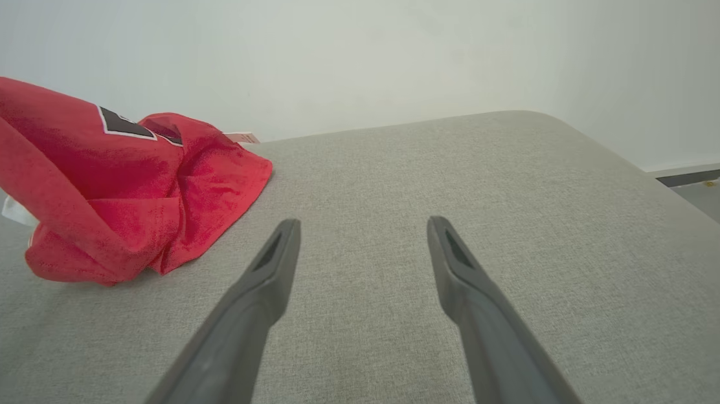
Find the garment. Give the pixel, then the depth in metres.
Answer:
(117, 182), 0.271 metres

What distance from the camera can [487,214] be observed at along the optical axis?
0.281 metres

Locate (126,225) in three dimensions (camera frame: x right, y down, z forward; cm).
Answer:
(-18.1, 1.9, 24.9)

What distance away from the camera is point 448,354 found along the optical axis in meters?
0.191

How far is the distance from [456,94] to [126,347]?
646mm

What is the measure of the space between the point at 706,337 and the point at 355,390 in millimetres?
229

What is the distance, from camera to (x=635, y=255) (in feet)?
0.750

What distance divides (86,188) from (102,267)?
0.065m

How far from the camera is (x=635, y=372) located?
0.168m

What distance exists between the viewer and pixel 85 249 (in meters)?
0.231

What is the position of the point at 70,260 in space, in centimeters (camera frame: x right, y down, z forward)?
(-21.7, 4.4, 23.6)

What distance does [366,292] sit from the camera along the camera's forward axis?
23.1 cm

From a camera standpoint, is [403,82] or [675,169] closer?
[403,82]

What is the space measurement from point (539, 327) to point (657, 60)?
2.442 feet

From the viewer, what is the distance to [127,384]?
19.9 cm

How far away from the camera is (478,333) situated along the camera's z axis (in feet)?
0.219

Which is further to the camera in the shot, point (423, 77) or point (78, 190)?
point (423, 77)

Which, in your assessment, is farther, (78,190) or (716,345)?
(78,190)
